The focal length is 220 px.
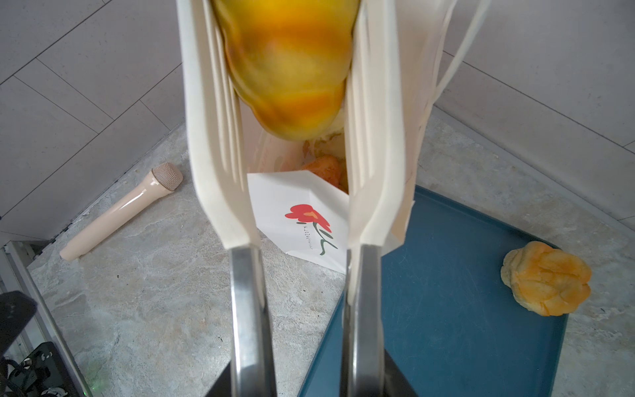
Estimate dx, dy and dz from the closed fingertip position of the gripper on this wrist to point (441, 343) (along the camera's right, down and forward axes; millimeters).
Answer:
(187, 115, 210)

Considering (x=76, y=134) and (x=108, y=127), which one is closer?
(x=76, y=134)

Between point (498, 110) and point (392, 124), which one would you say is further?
point (498, 110)

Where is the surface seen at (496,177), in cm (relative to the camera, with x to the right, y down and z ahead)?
(31.3, -5.7, 36.6)

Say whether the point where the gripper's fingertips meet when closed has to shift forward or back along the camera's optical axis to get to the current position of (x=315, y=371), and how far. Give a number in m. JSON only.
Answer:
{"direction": "forward", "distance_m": 0.220}

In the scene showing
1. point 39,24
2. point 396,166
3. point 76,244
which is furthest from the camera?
point 76,244

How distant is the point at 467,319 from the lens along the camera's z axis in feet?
1.012

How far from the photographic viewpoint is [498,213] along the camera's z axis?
0.349m

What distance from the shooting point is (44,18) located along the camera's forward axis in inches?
12.39

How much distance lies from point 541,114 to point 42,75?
2.457ft

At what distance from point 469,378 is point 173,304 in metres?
0.442

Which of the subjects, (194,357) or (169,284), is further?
(169,284)

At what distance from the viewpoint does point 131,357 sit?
350 millimetres

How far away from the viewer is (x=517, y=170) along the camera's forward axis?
1.199 feet

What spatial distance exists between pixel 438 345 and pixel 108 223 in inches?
22.00

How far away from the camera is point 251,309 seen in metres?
0.064

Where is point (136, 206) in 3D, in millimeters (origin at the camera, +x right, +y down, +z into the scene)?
(-306, -13, 403)

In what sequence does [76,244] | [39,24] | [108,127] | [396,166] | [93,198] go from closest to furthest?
1. [396,166]
2. [39,24]
3. [76,244]
4. [108,127]
5. [93,198]

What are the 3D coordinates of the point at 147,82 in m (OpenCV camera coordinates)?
(-0.320, -0.250, 0.451)

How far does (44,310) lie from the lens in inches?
15.10

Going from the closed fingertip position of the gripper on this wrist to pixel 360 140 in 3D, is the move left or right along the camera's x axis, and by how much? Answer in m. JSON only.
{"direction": "right", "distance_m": 0.022}

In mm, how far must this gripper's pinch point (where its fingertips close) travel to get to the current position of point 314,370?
269

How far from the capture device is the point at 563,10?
252 mm

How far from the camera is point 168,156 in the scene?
449 mm

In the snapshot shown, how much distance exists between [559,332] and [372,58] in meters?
0.422

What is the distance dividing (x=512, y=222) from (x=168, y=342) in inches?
22.19

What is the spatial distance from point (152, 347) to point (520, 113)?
2.190ft
